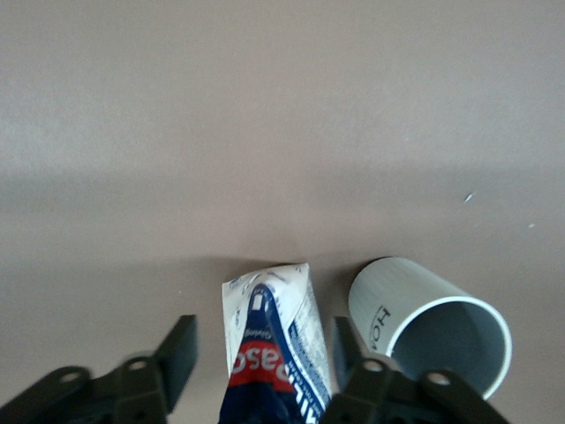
Estimate the distance between the camera and the cup. Answer: It's 285 mm away.
For the log: distance between the surface at column 339, row 27 and the surface at column 478, row 158? Answer: Around 160 mm, point to point.
depth of the surface at column 39, row 180 Answer: 264 mm, roughly.
